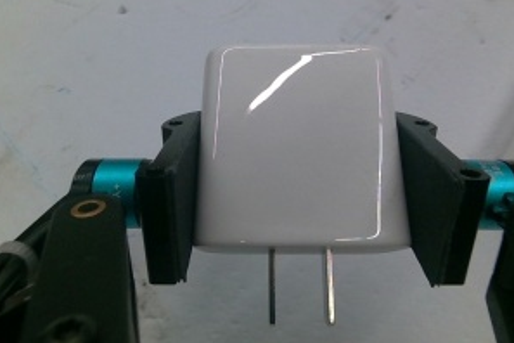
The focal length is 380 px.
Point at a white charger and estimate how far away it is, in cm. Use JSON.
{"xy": [300, 189], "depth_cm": 8.8}
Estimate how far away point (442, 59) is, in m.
0.190
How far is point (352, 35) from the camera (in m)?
0.200
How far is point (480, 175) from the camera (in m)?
0.072
